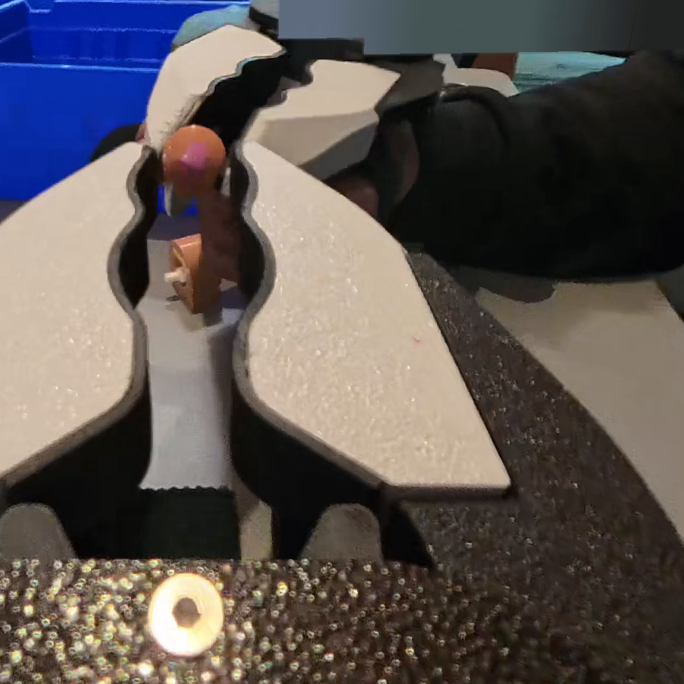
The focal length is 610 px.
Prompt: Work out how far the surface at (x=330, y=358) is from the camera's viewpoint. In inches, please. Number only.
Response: 3.2

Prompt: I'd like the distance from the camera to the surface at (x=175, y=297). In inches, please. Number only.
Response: 12.4

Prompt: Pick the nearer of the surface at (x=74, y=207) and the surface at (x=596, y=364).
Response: surface at (x=74, y=207)

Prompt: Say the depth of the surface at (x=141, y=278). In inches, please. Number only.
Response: 4.0

